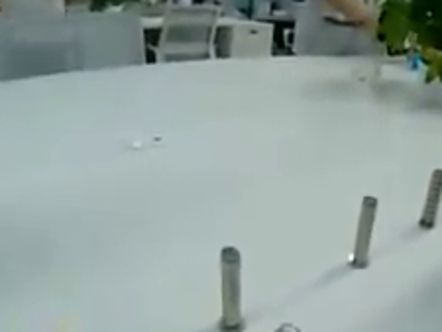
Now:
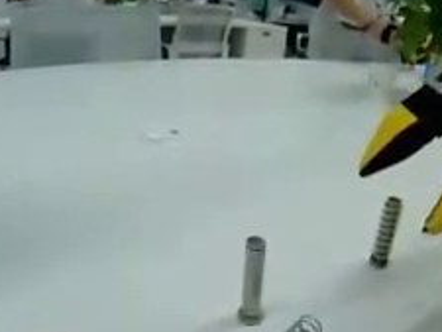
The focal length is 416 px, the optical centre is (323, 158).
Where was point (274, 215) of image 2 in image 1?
[256, 219]
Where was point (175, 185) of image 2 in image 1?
[158, 194]
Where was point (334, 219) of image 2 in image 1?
[318, 221]
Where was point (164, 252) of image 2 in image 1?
[146, 263]
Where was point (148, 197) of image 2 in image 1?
[131, 207]
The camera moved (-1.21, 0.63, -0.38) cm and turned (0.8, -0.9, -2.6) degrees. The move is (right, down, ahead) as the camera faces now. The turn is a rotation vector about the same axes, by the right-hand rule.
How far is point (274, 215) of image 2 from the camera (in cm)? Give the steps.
In image 1: (256, 219)
Lens distortion: small
With the camera's turn undone = (256, 219) rotated by (-0.8, 0.9, 2.6) degrees = (260, 222)
Shift in x = 260 - 274 = -14 px
Pixels from centre = 260 - 323 = -63 px
Depth = (focal length × move right - pixels from centre × move ahead) / shift = (416 × (-1.21) - (-63) × (-0.38)) / (-14) = (-503.36 - 23.94) / (-14) = -527.3 / (-14) = 37.7 cm
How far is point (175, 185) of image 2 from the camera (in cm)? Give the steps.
In image 1: (158, 194)
Lens distortion: too large to triangulate
Depth ≈ 40.2 cm
